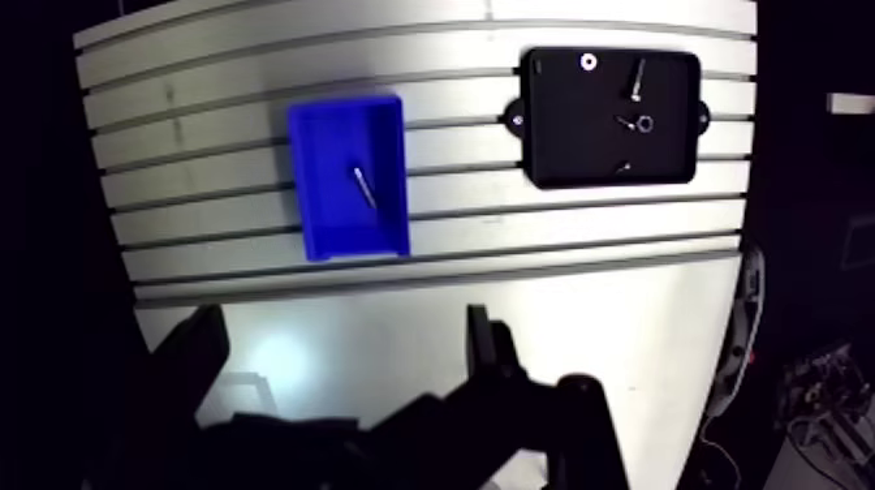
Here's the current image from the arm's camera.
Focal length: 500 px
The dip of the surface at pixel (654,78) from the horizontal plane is 1 deg.
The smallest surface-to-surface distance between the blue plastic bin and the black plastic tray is 121 mm.
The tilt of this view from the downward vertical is 22 deg.
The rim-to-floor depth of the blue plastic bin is 70 mm.
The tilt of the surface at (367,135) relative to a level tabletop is 5 deg.
